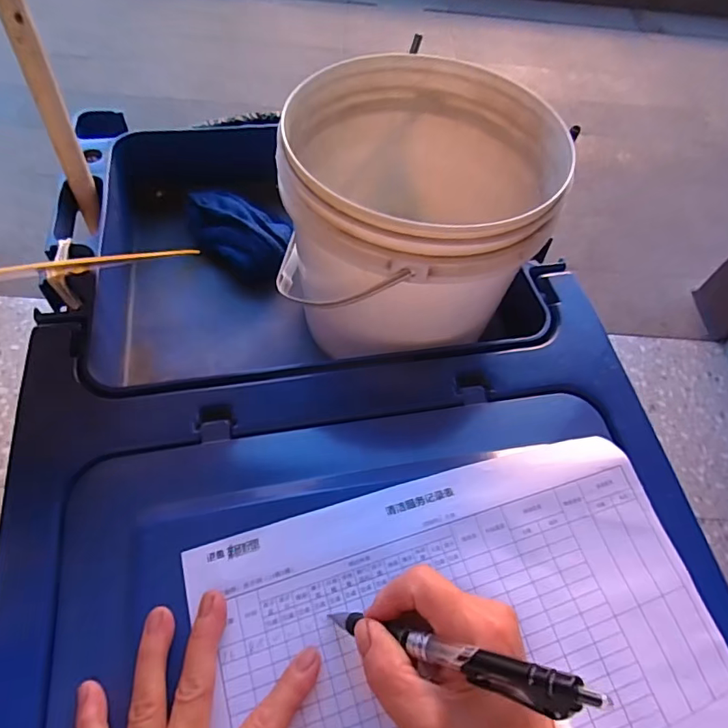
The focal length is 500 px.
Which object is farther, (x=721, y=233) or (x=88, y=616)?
(x=721, y=233)

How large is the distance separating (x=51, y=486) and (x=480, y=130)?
43.2 centimetres

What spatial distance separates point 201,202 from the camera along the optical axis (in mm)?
525

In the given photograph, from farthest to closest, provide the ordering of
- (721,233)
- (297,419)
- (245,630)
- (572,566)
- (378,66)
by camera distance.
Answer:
1. (721,233)
2. (378,66)
3. (297,419)
4. (572,566)
5. (245,630)

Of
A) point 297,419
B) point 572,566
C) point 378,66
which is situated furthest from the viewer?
point 378,66

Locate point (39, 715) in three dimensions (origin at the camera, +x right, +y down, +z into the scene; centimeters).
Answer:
(-17.2, 18.6, 26.3)

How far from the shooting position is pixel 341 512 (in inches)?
12.23

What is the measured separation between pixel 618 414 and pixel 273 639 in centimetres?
29.3

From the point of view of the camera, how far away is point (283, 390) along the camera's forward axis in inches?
14.35

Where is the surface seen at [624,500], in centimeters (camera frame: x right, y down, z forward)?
(17.3, 9.0, 32.9)

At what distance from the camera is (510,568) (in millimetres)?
300

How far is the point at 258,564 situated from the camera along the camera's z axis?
0.294 m

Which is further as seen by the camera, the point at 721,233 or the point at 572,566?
the point at 721,233

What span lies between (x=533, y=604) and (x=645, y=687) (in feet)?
0.235

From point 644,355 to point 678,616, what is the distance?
1572 millimetres

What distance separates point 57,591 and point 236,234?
355mm

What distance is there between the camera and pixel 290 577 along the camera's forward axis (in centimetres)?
29.1

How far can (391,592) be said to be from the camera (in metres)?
0.243

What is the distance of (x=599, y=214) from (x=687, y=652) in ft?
6.371

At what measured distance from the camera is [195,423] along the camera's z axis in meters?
0.348

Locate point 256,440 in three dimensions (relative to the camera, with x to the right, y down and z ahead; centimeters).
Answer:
(-9.5, 6.7, 43.6)

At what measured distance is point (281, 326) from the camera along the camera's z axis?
499 millimetres

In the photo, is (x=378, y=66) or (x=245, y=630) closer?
(x=245, y=630)
